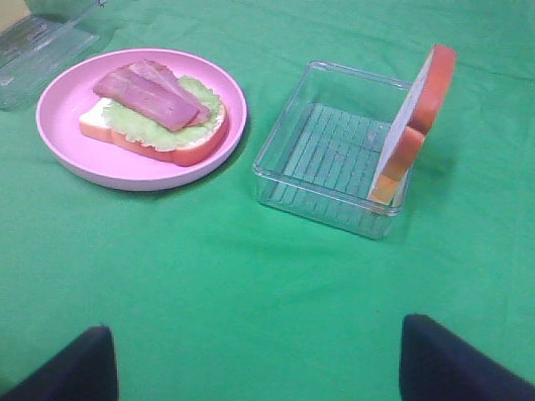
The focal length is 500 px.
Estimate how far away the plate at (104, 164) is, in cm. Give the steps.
True span ≈ 20.2 cm
Opposite edges: (36, 119), (245, 119)
Apparent span = 245 - 36 = 209 px
Depth = focal length * true span / apparent span = 500 * 20.2 / 209 = 48.3 cm
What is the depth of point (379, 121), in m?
0.562
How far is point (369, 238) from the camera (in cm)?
45.0
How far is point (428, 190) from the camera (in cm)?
49.6
